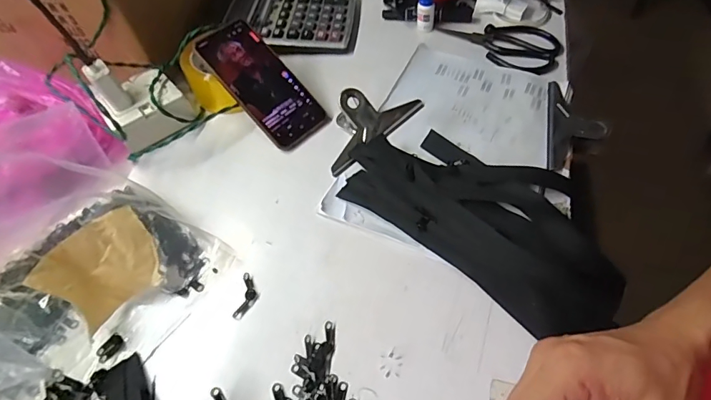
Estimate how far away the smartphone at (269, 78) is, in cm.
53.6
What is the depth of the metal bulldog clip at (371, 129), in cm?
52.4
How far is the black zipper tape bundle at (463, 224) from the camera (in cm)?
45.2
